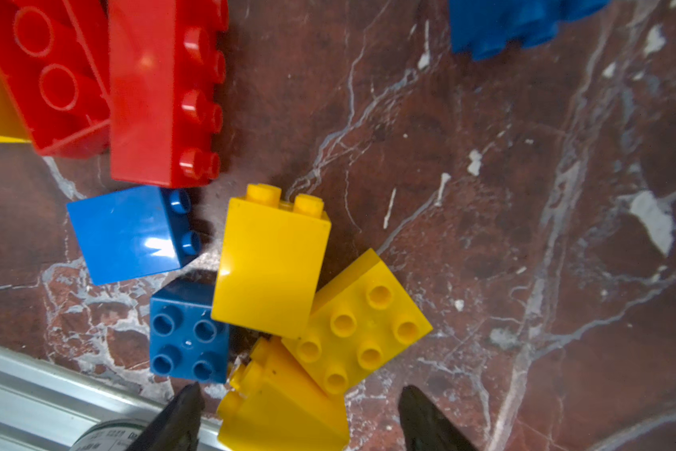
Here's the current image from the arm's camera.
Input: Suppose a bug flipped the camera feed horizontally. Would the red lego at [169, 66] then show up to the right or left of the adjacent small yellow plastic brick at [276, 234]?
(1) right
(2) left
Output: (1)
Input: If the adjacent small yellow plastic brick at [276, 234] rolls and bumps the red lego at [169, 66], does the red lego at [169, 66] get pushed right or left as the camera sees it?
(1) left
(2) right
Output: (1)
Input: Would the small blue plastic brick at [136, 239] have a bigger row number than the red lego at [169, 66] in an image array where row 0 is the top?
(1) no
(2) yes
Output: (2)
